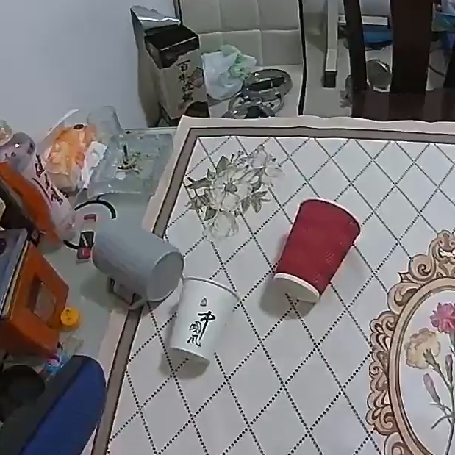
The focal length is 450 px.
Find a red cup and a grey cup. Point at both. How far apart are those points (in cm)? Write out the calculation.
Red cup: pixel (322, 234), depth ≈ 55.4 cm
Grey cup: pixel (138, 260), depth ≈ 54.3 cm
Gap in the image plane ≈ 23.1 cm
Depth gap = 55.4 - 54.3 = 1.1 cm
Total distance = √(gap in the image plane² + depth gap²) = √(23.1² + 1.1²) = 23.1 cm
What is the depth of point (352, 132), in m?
0.767
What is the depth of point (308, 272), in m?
0.538
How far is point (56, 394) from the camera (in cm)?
9.2
